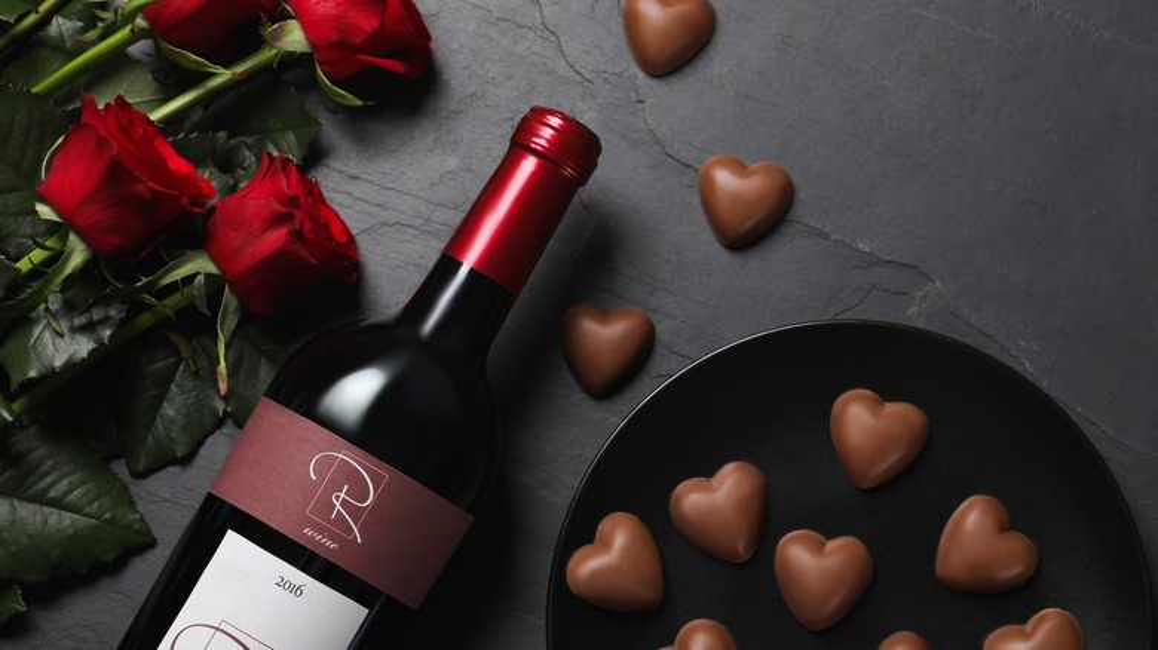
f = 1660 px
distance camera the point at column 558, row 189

Looks like 0.508 m.

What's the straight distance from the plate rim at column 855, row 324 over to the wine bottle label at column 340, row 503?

Somewhere around 0.185 m.

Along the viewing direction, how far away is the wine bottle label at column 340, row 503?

0.509 m from the camera.

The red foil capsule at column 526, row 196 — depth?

About 0.503 m from the camera.

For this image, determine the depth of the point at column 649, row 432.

Around 0.573 m.

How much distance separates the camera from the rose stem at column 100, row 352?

Close to 0.566 m.

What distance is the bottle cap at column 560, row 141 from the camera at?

Looks like 0.508 m.

